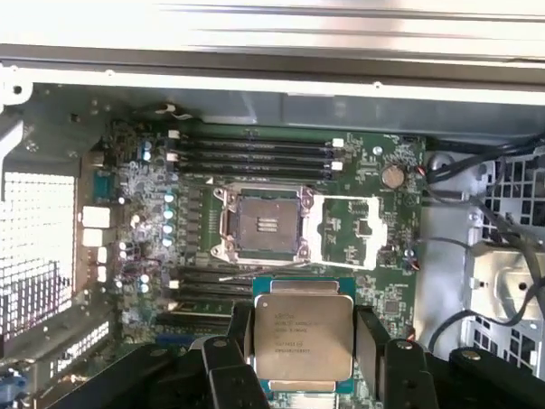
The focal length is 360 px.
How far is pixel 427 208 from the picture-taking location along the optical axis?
0.35 metres

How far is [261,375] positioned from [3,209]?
7.67 inches

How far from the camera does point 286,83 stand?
0.18 meters

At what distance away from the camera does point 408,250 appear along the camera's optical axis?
334 mm

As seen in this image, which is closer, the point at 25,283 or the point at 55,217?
the point at 25,283

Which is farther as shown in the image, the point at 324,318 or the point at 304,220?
the point at 304,220

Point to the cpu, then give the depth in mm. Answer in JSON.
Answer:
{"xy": [303, 336], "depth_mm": 155}

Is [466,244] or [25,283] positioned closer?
[25,283]

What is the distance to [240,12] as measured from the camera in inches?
13.50

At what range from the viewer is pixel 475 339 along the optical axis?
1.115 feet

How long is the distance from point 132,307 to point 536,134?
400mm

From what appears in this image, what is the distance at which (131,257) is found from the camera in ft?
1.11

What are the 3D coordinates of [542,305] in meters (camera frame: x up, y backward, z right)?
(-0.066, -0.227, 0.175)

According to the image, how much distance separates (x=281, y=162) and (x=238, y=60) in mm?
154

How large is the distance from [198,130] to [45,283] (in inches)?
6.98

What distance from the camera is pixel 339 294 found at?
0.16 metres

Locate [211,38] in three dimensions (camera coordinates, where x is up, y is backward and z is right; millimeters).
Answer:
(159, -343, -59)

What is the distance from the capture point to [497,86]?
182mm
